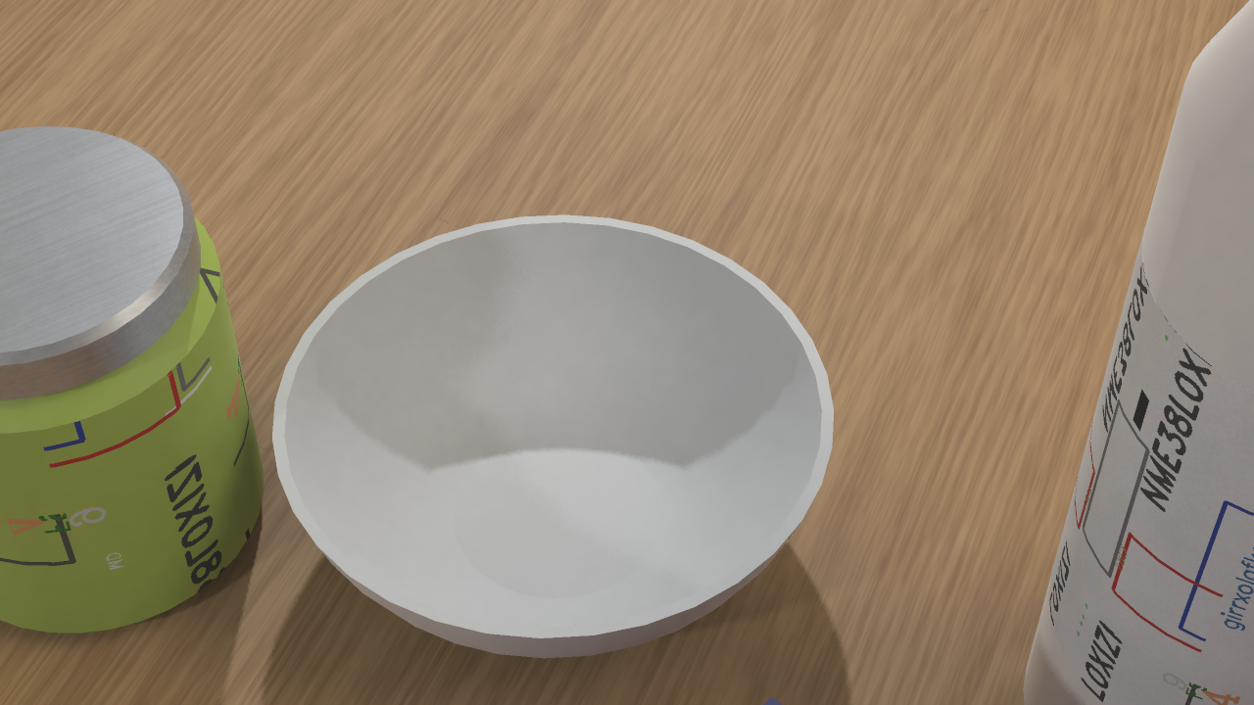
> quick check: pixel 1165,100 or the bowl at pixel 554,433 closer to cam?
the bowl at pixel 554,433
> What's the camera's distance to pixel 707,379? No need to be exact.
around 525 mm
> Compute the depth of pixel 123,701 in camera coordinates. No need to be exact.
around 477 mm
